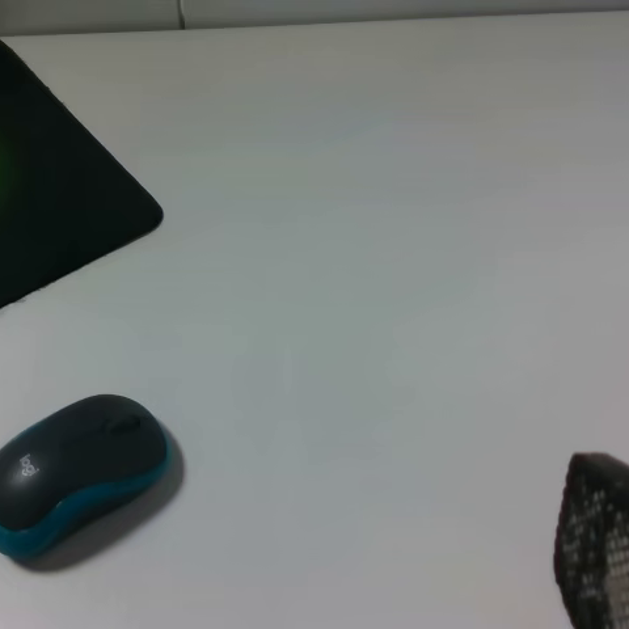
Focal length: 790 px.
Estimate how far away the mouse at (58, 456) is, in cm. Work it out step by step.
Physical span ~ 5.5 cm
Edge pixels: (38, 422), (96, 518)
Span in pixels = sqrt((96 - 38)**2 + (518 - 422)**2) = 112 px
Depth = focal length * physical span / span in pixels = 790 * 5.5 / 112 = 38.8 cm
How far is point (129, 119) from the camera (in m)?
0.587
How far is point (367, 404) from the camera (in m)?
0.422
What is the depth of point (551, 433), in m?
0.404
